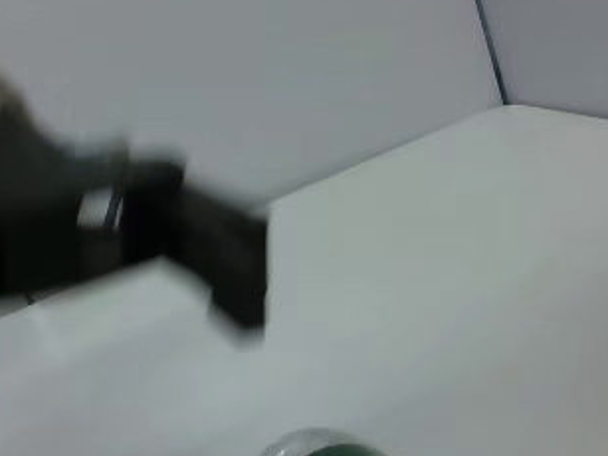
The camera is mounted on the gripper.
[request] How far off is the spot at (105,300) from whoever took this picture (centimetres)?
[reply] 81.5
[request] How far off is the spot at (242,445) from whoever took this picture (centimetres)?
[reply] 56.1
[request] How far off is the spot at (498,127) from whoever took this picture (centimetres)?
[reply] 91.3
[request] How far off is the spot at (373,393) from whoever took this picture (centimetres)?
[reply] 57.0
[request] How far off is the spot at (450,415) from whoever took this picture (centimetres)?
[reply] 52.7
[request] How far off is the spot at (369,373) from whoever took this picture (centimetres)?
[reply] 59.0
